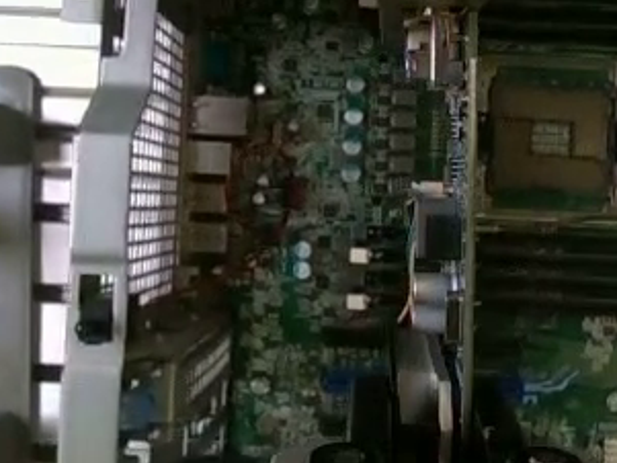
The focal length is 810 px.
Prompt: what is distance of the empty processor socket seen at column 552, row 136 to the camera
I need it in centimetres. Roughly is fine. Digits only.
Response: 36

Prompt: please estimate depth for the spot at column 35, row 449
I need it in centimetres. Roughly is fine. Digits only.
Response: 41

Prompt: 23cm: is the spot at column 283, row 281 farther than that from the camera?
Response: yes

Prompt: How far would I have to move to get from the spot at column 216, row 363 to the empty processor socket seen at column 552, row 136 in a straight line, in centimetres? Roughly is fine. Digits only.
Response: 18

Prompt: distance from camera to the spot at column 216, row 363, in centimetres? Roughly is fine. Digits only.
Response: 34

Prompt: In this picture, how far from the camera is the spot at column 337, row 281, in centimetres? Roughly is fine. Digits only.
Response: 38

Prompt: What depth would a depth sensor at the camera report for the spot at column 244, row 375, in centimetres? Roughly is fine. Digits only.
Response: 38

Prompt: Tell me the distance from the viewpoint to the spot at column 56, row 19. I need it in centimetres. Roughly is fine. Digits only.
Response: 41

